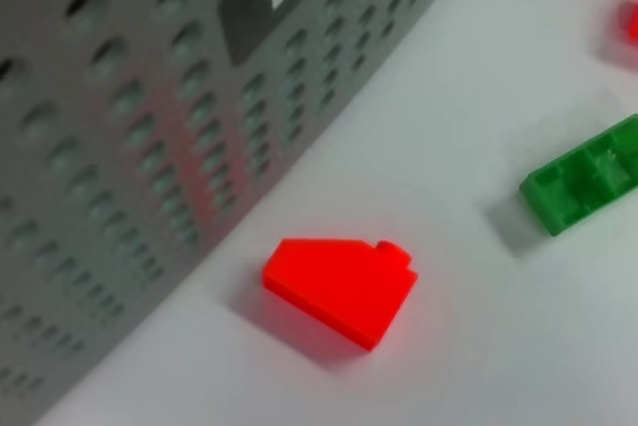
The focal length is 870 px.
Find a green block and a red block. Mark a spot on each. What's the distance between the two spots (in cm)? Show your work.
Green block: at (625, 157), depth ~ 21.4 cm
Red block: at (348, 283), depth ~ 19.9 cm
Gap in the image plane ~ 7.5 cm
Depth gap = 21.4 - 19.9 = 1.5 cm
Distance = sqrt(gap in the image plane**2 + depth gap**2) = sqrt(7.5**2 + 1.5**2) = 7.6 cm
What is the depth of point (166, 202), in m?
0.15
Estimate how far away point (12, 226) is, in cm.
10.7
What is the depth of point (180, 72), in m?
0.11
